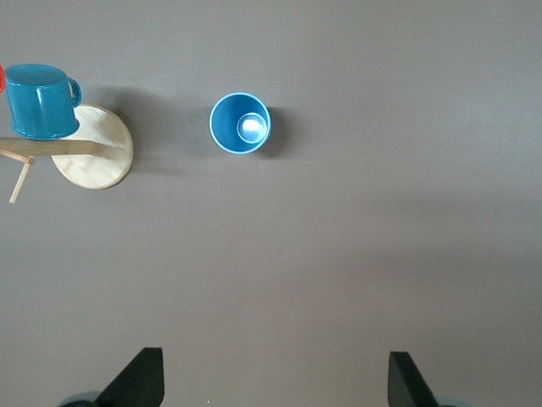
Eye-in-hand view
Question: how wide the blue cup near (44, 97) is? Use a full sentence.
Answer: The width of the blue cup near (44, 97) is 0.092 m.

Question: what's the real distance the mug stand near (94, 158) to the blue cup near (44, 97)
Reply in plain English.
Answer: Straight-line distance, the mug stand near (94, 158) to the blue cup near (44, 97): 0.167 m.

